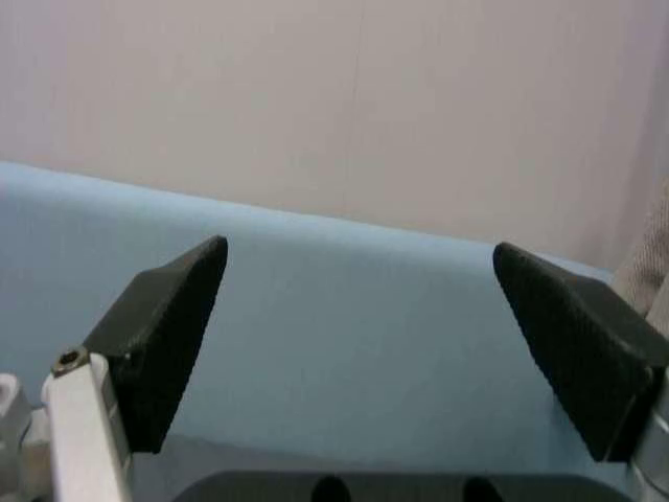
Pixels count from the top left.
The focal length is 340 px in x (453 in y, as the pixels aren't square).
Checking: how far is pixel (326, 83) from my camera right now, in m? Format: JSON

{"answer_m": 0.751}

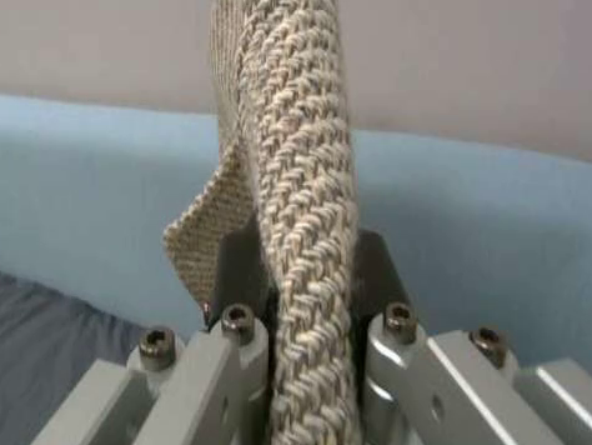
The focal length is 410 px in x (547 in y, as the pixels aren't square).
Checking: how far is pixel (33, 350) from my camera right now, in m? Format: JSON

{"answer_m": 0.934}

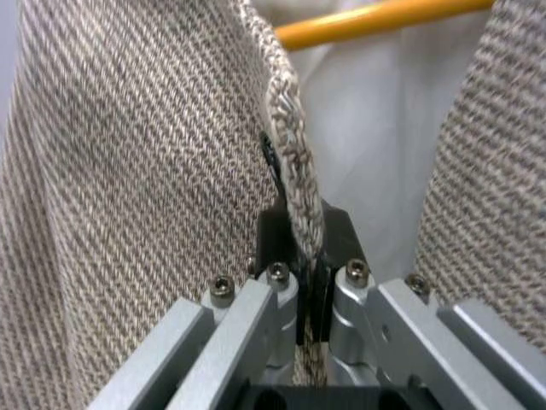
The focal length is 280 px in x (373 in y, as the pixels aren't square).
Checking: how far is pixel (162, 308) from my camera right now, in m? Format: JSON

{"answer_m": 0.146}

